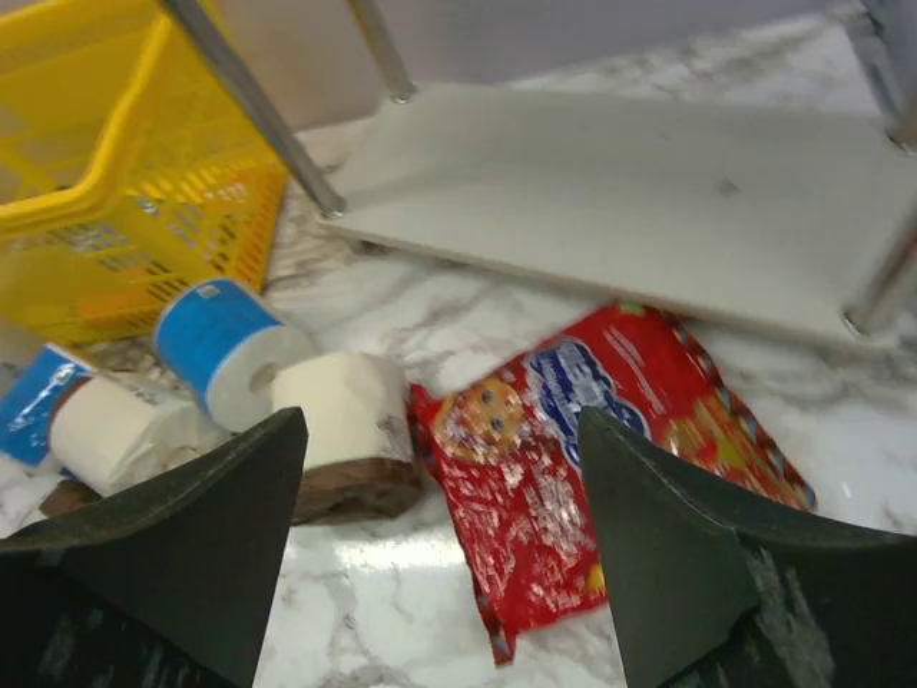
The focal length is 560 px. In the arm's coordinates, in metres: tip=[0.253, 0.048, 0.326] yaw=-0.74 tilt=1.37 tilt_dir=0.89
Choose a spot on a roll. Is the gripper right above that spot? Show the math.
Roll: at (221, 337)
Going straight down, the gripper lands at: (574, 557)
Gap right in the image: about -0.271 m
Gap up in the image: about 0.182 m
Image right, in the arm's axes = (cos(yaw), sin(yaw)) = (cos(-0.74), sin(-0.74)) = (0.738, -0.674)
Image up, in the arm's axes = (-sin(yaw), cos(yaw)) = (0.674, 0.738)
Move = gap right * image right + gap up * image up = -0.271 * (0.738, -0.674) + 0.182 * (0.674, 0.738) = (-0.077, 0.317) m
Target = tip + move = (0.253, 0.048) + (-0.077, 0.317) = (0.176, 0.365) m
Distance to move = sqrt((-0.077)^2 + 0.317^2) = 0.326 m
Lined up (within 0.02 m)? 0.326 >= 0.02, so no
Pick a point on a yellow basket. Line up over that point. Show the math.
Yellow basket: at (141, 185)
Going straight down, the gripper lands at: (574, 557)
Gap right in the image: about -0.304 m
Gap up in the image: about 0.282 m
Image right, in the arm's axes = (cos(yaw), sin(yaw)) = (cos(-0.74), sin(-0.74)) = (0.738, -0.674)
Image up, in the arm's axes = (-sin(yaw), cos(yaw)) = (0.674, 0.738)
Move = gap right * image right + gap up * image up = -0.304 * (0.738, -0.674) + 0.282 * (0.674, 0.738) = (-0.034, 0.413) m
Target = tip + move = (0.253, 0.048) + (-0.034, 0.413) = (0.219, 0.461) m
Distance to move = sqrt((-0.034)^2 + 0.413^2) = 0.414 m
Lined up before moving (within 0.02 m)? 0.414 >= 0.02, so no
